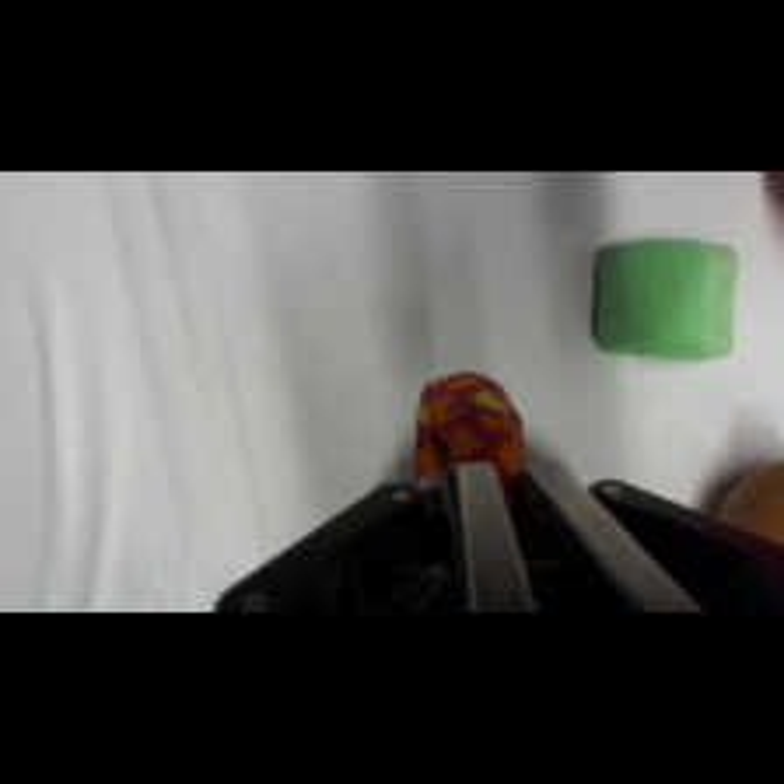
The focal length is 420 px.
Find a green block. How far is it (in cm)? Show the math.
Position in the image: (663, 299)
Opposite edges: (593, 299), (736, 299)
Size in pixels = 736 − 593 = 143 px
Actual size ≈ 9.9 cm
Depth = focal length × actual size / size in pixels = 420 × 9.9 / 143 = 29.1 cm
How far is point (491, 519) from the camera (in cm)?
9.3
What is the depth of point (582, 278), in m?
0.326
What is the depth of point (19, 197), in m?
0.318
